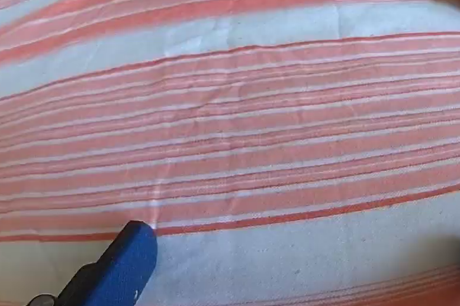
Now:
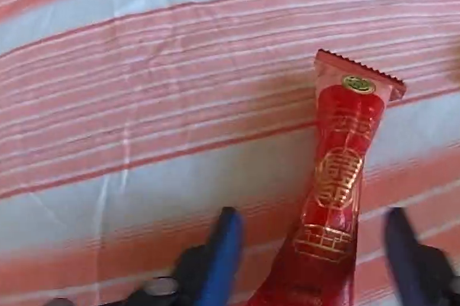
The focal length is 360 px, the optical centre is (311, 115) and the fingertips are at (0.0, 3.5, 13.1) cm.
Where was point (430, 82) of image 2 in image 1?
out of view
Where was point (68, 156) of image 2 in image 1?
[85, 209]
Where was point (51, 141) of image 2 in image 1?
[70, 188]
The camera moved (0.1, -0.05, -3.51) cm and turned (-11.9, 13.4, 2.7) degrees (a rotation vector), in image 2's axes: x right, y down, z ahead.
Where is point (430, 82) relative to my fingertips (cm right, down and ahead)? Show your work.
Same point in image 1: out of view, so can't triangulate
Depth by eye ≈ 17.0 cm
Right of the camera ≈ 5.9 cm
Down from the camera ≈ -1.6 cm
From the fingertips = (right, down, depth) - fingertips = (5.9, -1.6, 17.0) - (0.0, 3.5, 13.1) = (5.9, -5.1, 3.9) cm
Is that point where the fingertips would close? no
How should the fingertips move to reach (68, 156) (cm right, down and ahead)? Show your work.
Same point in image 1: (85, 209)
Lens distortion: too large to triangulate
Depth by eye ≈ 12.2 cm
Right of the camera ≈ -9.9 cm
Down from the camera ≈ 1.7 cm
From the fingertips = (right, down, depth) - fingertips = (-9.9, 1.7, 12.2) - (0.0, 3.5, 13.1) = (-9.9, -1.8, -0.9) cm
Is that point where the fingertips would close? no
